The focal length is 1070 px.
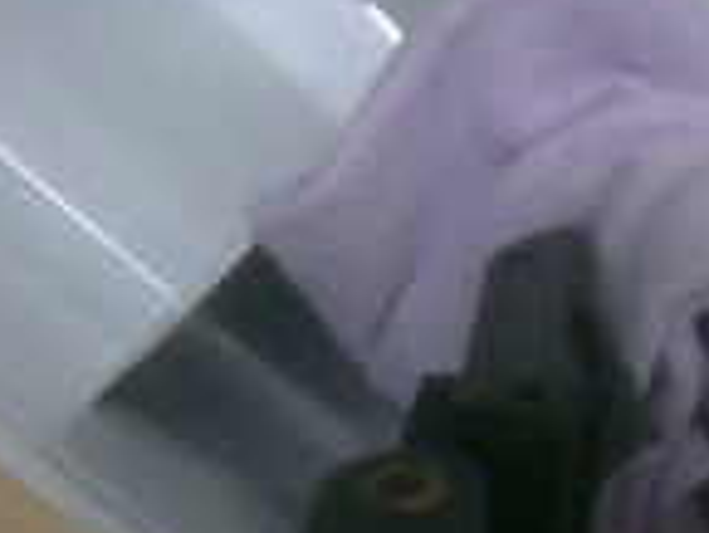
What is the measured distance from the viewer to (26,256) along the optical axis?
0.576 ft

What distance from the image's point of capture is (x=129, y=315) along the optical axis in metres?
0.177

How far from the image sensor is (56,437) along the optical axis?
110 millimetres

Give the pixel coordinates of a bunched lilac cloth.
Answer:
[608, 149]

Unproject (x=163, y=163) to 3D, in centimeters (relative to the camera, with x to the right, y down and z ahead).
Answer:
(-2.8, -1.6, 17.7)

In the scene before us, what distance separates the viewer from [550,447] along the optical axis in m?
0.072

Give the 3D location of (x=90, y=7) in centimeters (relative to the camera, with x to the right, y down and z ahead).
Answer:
(-3.9, -4.0, 17.5)

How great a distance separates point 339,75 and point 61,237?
49mm

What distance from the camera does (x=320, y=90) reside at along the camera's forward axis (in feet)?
0.583

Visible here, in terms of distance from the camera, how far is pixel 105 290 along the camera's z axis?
0.579ft

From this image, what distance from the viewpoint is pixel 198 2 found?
17.6cm

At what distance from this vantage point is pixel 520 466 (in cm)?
7.3

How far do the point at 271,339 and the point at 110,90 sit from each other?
4.6 centimetres

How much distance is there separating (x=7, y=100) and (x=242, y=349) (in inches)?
2.02
